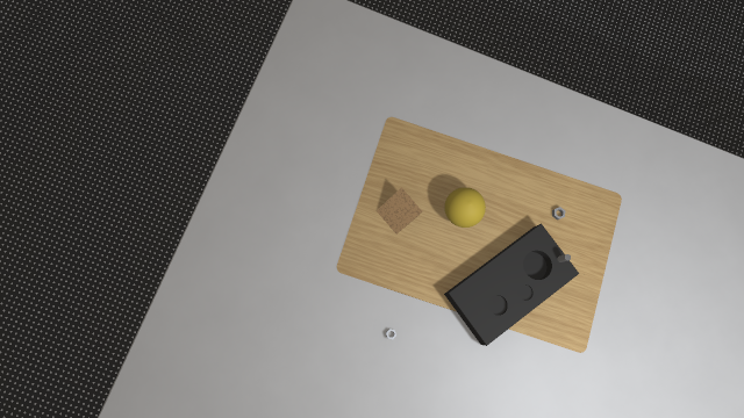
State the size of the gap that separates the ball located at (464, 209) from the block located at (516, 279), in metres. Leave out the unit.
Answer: 0.05
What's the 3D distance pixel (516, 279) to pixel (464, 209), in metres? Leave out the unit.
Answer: 0.12
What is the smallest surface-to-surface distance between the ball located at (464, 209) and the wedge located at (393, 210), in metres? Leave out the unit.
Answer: 0.03
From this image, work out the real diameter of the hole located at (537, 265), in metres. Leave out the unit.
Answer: 0.04
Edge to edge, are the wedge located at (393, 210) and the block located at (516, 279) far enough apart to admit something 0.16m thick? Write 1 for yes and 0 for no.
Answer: 0
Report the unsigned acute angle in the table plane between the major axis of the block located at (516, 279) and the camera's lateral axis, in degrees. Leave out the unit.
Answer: 36
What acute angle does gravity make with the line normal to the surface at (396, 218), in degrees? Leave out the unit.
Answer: 34
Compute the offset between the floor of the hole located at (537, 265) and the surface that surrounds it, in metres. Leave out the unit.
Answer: 0.02
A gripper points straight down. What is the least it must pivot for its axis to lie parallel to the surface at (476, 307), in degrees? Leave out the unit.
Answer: 90
